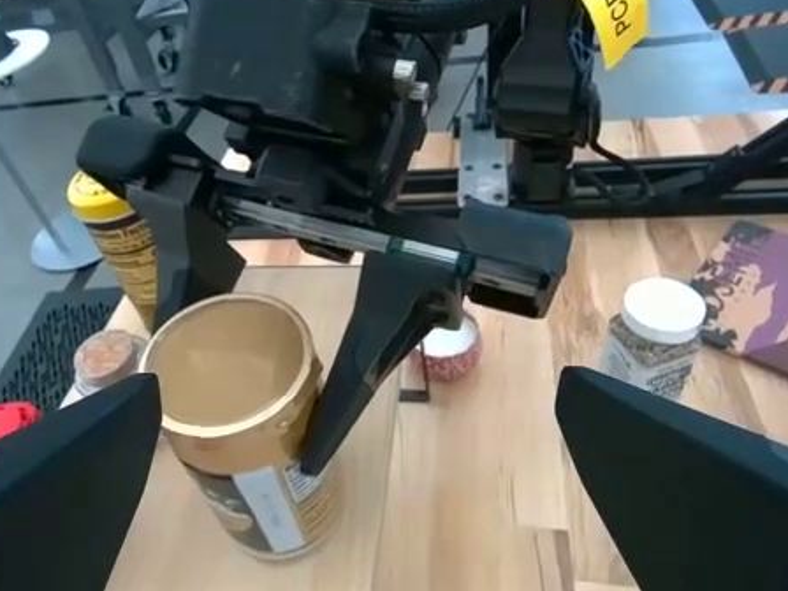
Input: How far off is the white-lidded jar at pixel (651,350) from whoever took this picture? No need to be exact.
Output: 35 cm
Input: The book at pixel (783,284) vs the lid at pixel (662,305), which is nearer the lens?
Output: The lid
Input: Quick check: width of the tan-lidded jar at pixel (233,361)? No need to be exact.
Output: 5 cm
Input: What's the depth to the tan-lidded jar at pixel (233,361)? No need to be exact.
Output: 20 cm
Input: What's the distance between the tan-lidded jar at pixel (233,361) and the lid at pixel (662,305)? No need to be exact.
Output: 29 cm
